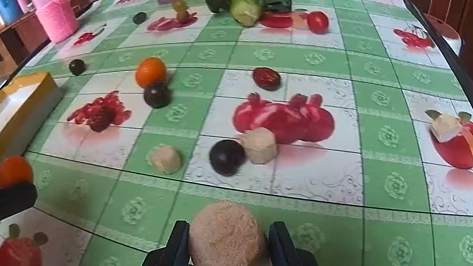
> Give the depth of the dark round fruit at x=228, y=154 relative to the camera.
18.2 centimeters
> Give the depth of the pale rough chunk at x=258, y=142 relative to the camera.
18.5 centimeters
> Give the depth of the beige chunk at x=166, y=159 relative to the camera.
19.3 centimeters
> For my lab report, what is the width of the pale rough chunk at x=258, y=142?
2.3 centimeters
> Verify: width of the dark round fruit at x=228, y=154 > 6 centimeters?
no
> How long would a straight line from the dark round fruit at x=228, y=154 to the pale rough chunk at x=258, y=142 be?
2.3 centimeters
